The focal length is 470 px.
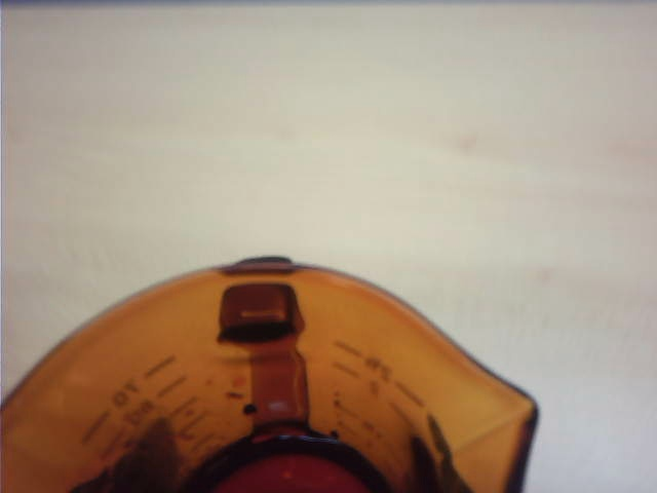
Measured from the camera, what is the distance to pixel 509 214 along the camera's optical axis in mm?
192

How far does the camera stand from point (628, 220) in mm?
185

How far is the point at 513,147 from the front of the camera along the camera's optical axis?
22.5 cm

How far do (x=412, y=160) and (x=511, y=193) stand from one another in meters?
0.048

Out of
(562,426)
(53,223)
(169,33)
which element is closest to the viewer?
(562,426)

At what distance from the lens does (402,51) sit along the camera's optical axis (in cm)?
31.2

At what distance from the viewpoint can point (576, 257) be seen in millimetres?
174

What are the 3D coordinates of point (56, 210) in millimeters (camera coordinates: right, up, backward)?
(-129, 16, -218)

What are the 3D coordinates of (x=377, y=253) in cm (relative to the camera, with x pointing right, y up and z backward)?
(1.7, -0.3, -18.3)

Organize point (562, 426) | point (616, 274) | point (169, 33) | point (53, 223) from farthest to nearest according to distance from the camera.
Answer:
point (169, 33) > point (53, 223) > point (616, 274) > point (562, 426)

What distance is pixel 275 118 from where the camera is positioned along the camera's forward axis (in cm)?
26.3

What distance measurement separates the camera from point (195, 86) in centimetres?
29.8

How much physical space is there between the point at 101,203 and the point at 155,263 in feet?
0.179

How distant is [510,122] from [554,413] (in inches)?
6.17

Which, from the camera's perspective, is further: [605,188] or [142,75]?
[142,75]

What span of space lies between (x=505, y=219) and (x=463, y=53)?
15.9 cm

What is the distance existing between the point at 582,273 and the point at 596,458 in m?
0.066

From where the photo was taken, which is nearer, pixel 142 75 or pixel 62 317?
pixel 62 317

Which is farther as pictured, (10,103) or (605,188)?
(10,103)

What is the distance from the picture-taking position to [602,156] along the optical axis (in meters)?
0.215

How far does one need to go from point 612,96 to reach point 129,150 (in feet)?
0.853

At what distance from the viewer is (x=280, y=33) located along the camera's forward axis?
1.159ft

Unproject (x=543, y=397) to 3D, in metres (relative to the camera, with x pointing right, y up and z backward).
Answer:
(0.061, -0.045, -0.138)
